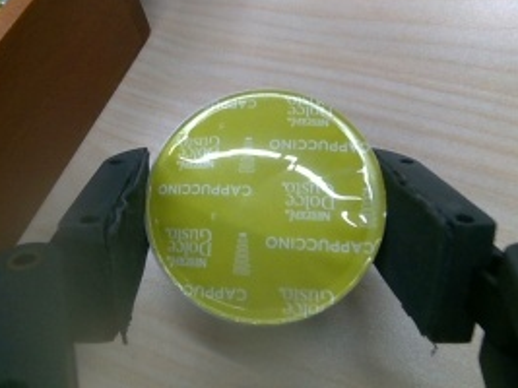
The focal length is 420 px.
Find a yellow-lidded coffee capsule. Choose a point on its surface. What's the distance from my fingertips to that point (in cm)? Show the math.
Where the fingertips would meet: at (251, 179), depth ~ 11.2 cm
Yellow-lidded coffee capsule: at (266, 189), depth ~ 7.9 cm
Ahead = object depth - fingertip depth = 7.9 - 11.2 = -3.3 cm
Right of the fingertips ~ 0.0 cm
Down from the fingertips ~ 0.0 cm
Distance = sqrt(ahead**2 + right**2 + down**2) = sqrt((-3.3)**2 + 0.0**2 + 0.0**2) = 3.3 cm
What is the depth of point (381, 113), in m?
0.140
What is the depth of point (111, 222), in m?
0.071
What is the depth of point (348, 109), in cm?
14.3
